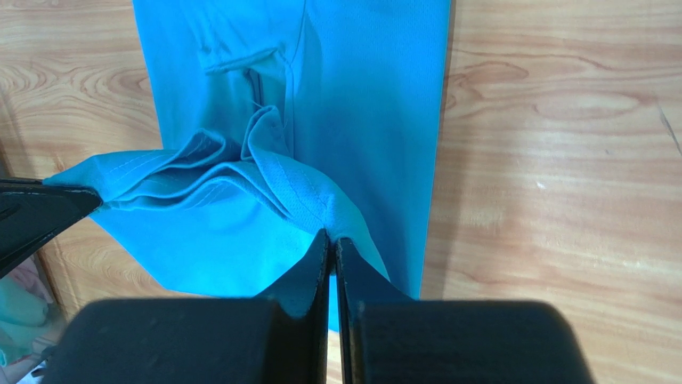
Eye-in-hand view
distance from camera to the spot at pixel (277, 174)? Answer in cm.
About 15.5 centimetres.
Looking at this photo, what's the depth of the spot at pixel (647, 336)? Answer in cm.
About 19.5 centimetres.
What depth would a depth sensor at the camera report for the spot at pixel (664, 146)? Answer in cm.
About 16.5 centimetres.
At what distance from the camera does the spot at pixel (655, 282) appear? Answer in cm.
About 18.5 centimetres.
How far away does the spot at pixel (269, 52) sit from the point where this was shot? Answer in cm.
About 20.2 centimetres.
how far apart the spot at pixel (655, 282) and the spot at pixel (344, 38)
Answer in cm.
About 21.8 centimetres.
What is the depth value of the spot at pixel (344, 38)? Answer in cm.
About 19.8 centimetres.
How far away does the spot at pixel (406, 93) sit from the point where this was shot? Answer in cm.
About 19.7 centimetres.
